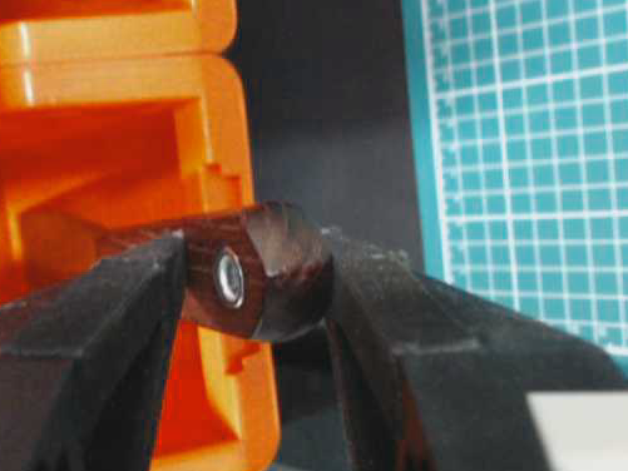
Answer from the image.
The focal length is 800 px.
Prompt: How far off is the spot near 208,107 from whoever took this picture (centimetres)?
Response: 19.9cm

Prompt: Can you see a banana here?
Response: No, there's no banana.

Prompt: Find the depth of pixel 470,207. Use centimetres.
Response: 32.5cm

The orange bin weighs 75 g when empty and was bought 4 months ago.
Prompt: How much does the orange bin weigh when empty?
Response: The orange bin weighs 75 g when empty.

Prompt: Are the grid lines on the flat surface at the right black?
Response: No, those lines are white.

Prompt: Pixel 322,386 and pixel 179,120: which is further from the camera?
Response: pixel 322,386

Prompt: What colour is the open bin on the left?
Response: Orange.

